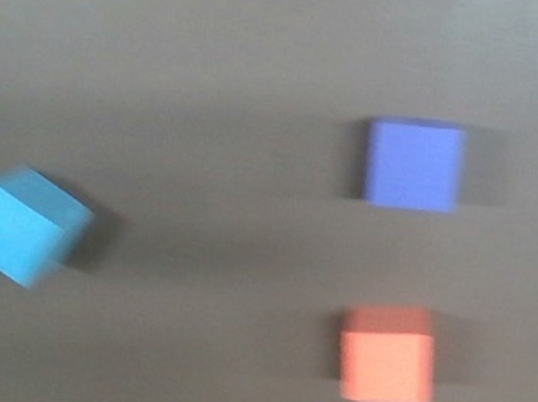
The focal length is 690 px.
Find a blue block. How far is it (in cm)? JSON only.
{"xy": [20, 228], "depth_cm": 52.4}
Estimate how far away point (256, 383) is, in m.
0.618
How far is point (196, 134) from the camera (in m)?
0.550
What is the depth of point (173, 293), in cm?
59.5
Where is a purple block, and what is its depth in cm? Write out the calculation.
Location: (413, 163)
Edges: (368, 161), (461, 170)
Apparent size = √((461 - 368)² + (170 - 161)²) = 93 px
True size ≈ 6.7 cm
Depth = focal length · true size / apparent size = 690 · 6.7 / 93 = 49.7 cm
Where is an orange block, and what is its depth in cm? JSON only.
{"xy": [385, 355], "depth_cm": 53.5}
